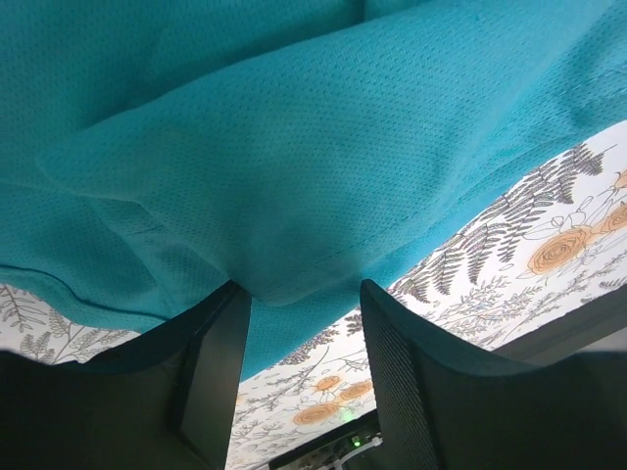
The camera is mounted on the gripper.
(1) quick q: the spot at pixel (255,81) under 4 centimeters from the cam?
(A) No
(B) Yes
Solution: A
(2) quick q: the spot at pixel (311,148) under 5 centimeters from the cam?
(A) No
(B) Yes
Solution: A
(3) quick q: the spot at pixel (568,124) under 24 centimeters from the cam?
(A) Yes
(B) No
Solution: A
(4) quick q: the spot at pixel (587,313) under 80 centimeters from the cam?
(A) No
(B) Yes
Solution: B
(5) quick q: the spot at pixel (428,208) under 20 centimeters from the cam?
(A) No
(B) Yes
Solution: B
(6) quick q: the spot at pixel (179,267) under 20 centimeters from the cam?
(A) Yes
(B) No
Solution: A
